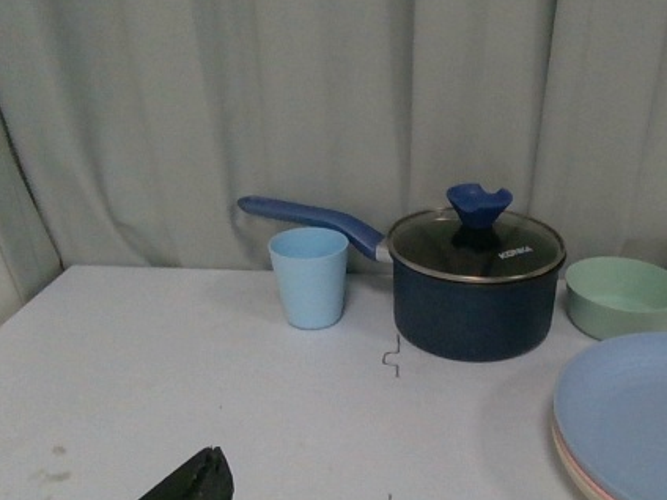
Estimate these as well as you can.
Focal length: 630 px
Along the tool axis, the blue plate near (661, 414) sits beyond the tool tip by 0.323 m.
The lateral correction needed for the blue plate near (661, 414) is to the right.
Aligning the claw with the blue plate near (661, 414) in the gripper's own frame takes 0.191 m to the right and 0.248 m down.
